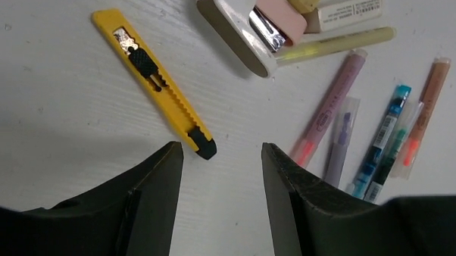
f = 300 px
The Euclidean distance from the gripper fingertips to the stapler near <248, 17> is 71 mm.
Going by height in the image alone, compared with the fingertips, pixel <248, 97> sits higher.
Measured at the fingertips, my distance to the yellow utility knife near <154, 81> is 54 mm.
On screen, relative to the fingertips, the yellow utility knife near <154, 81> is higher.
